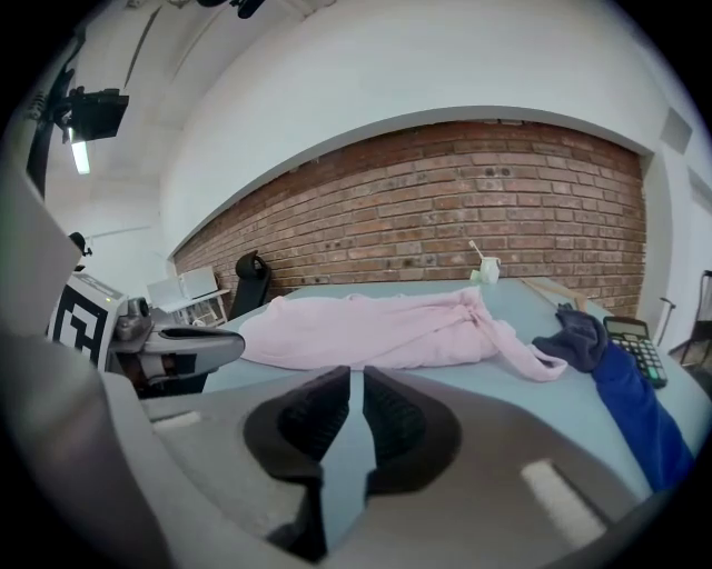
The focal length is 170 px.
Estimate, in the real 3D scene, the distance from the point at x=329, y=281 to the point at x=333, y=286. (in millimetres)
57 millimeters
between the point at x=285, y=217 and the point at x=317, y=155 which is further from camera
the point at x=285, y=217
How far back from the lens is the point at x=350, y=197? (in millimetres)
748 millimeters
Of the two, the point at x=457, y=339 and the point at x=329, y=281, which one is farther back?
the point at x=329, y=281
